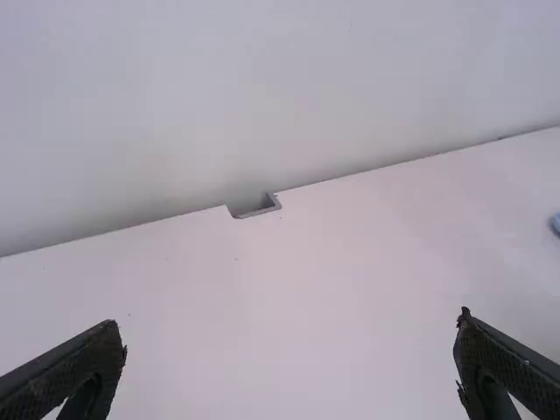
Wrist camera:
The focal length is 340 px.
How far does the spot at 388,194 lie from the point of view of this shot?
49.4 cm
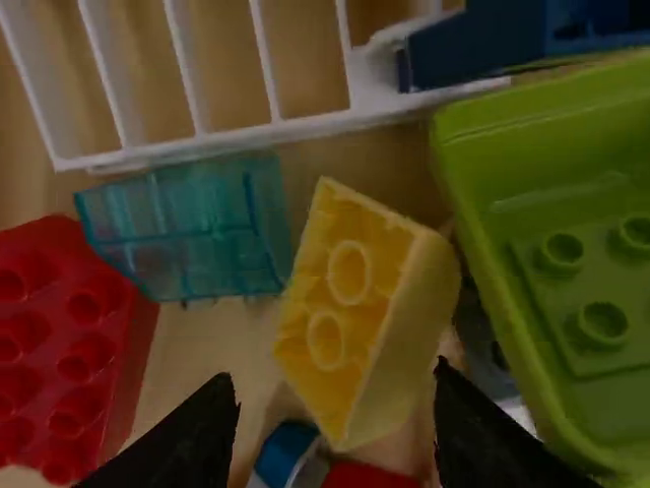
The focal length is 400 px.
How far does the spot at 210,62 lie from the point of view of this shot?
9.1 cm
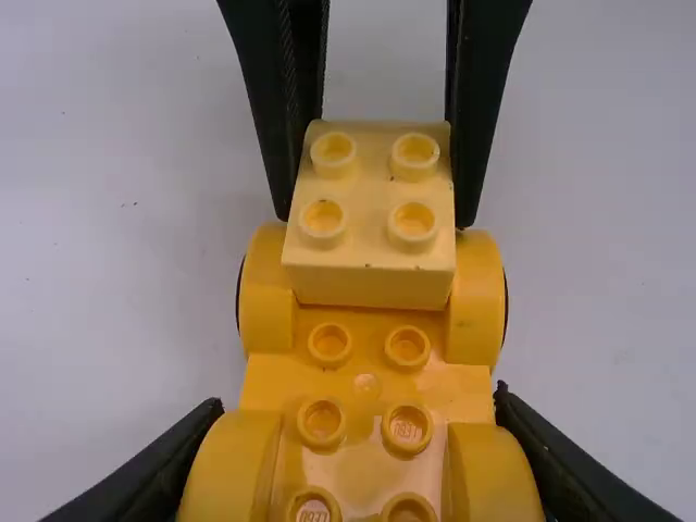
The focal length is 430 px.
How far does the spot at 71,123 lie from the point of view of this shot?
16.5 cm
